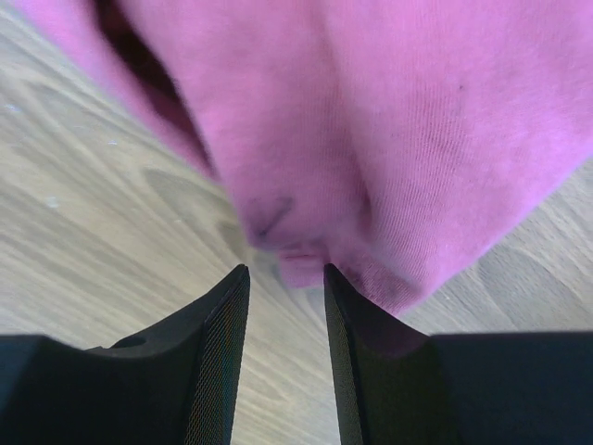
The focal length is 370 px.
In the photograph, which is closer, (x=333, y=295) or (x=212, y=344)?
(x=212, y=344)

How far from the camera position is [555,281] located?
158 millimetres

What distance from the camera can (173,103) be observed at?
0.313ft

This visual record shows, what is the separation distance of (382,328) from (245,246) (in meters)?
0.084

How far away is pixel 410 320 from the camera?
0.575 ft

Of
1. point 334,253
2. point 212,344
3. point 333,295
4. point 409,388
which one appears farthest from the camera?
point 334,253

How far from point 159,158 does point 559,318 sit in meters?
0.190

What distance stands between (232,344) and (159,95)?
7.4cm

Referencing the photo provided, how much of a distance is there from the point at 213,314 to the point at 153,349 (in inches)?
1.02

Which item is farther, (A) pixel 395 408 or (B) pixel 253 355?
(B) pixel 253 355

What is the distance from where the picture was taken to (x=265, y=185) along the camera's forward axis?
0.102m

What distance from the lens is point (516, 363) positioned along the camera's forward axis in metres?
0.032

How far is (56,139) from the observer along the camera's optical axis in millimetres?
131

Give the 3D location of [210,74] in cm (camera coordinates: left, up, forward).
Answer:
(2.0, 3.4, 8.3)

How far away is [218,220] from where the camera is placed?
0.148 m

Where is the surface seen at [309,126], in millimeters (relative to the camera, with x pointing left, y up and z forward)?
(-3, 25, 92)

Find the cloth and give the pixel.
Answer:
[371,139]

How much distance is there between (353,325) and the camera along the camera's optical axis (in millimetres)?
85
